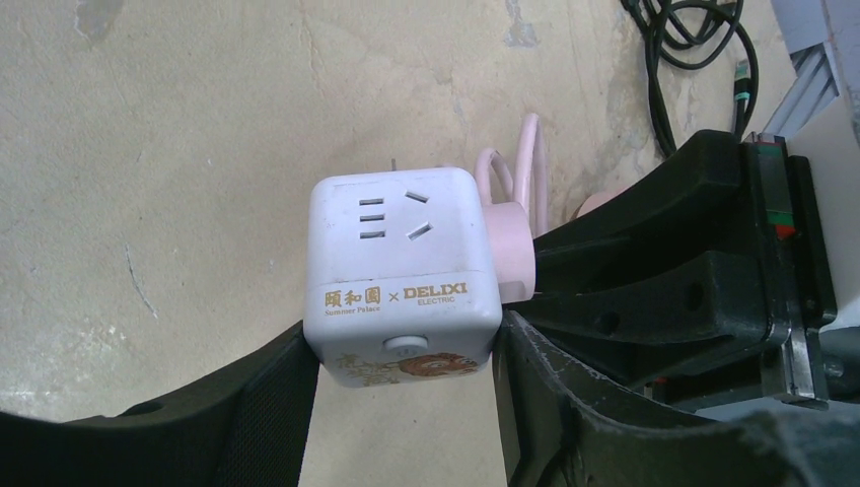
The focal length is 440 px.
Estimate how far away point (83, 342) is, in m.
0.19
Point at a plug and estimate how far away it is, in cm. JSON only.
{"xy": [402, 296], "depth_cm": 12.0}
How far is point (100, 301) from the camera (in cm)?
19.1
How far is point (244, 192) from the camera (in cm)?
22.0
